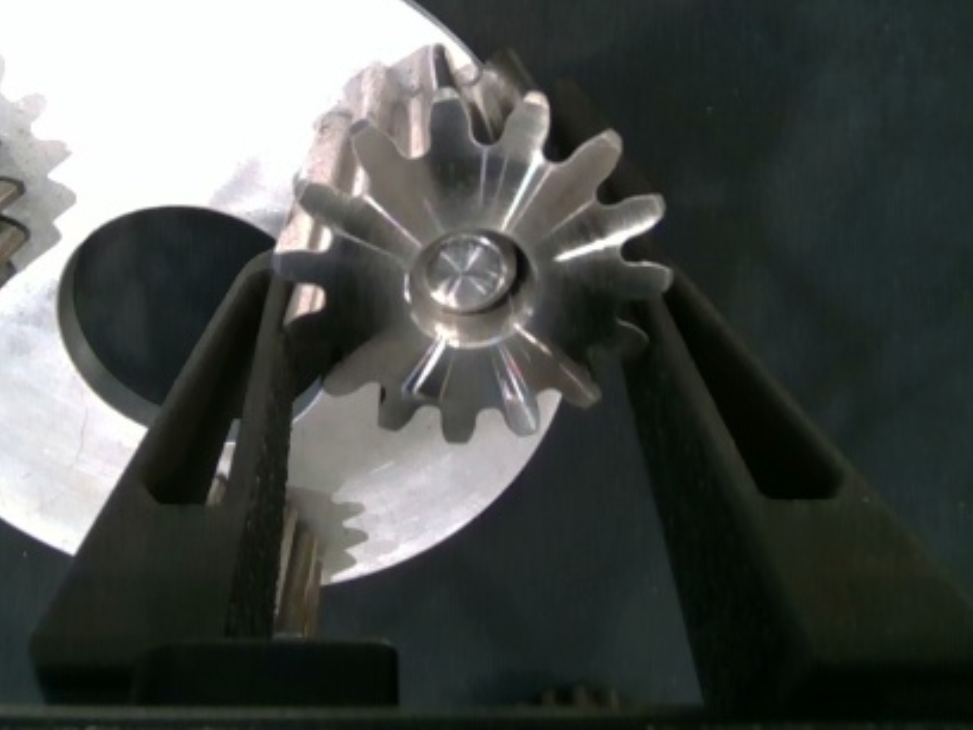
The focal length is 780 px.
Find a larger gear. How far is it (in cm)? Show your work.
Pixel: (453, 243)
Edge pixels: (301, 188), (643, 339)
Apparent size = sqrt((643 - 301)^2 + (339 - 188)^2) = 374 px
True size: about 4.7 cm
Depth = focal length * true size / apparent size = 780 * 4.7 / 374 = 9.8 cm
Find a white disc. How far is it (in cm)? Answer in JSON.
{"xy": [189, 29], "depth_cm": 11.3}
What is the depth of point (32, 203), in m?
0.128
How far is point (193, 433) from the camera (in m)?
0.087
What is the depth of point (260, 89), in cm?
11.7
